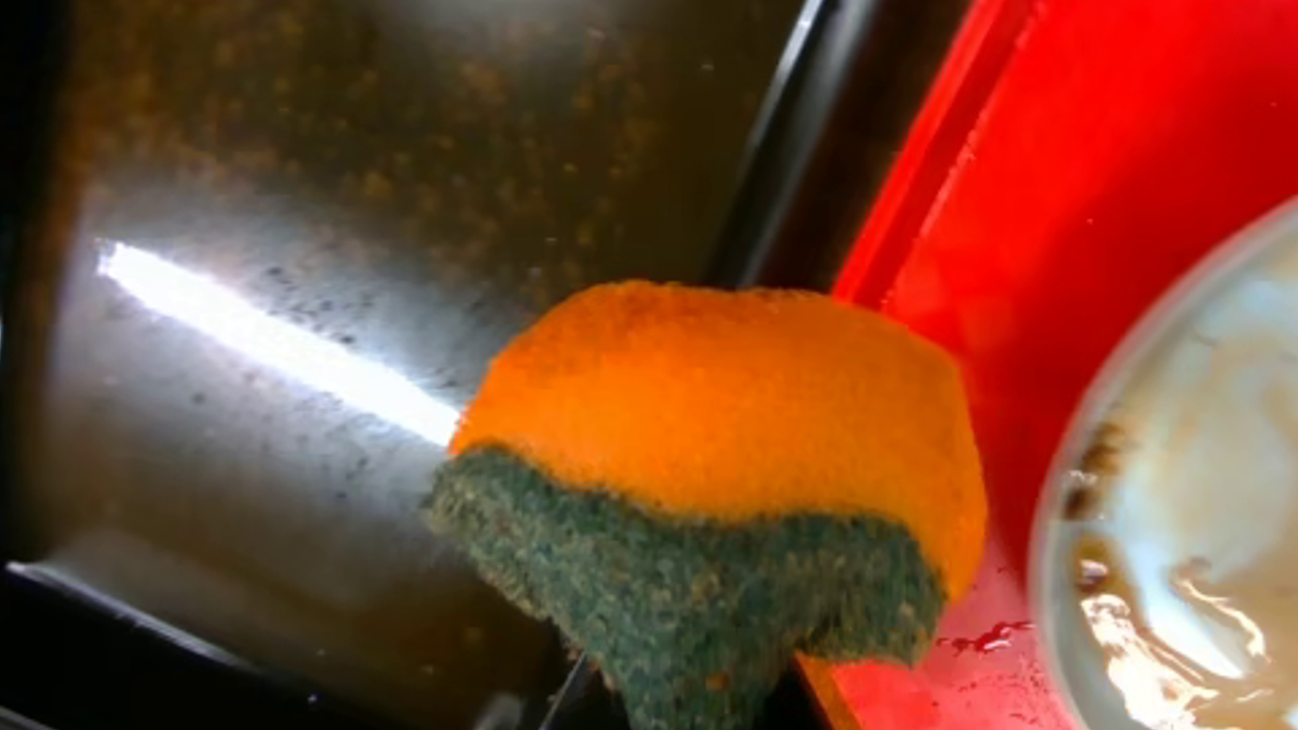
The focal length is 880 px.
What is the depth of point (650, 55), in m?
0.190
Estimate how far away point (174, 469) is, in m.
0.242
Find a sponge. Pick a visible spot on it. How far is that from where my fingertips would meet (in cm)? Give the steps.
Where the fingertips would meet: pixel (685, 647), depth ~ 9.5 cm
Sponge: pixel (707, 485), depth ~ 7.2 cm
Ahead = object depth - fingertip depth = 7.2 - 9.5 = -2.3 cm
Right of the fingertips ~ 0.2 cm
Down from the fingertips ~ -2.2 cm
Distance = sqrt(ahead**2 + right**2 + down**2) = sqrt((-2.3)**2 + 0.2**2 + (-2.2)**2) = 3.2 cm
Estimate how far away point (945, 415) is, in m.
0.085
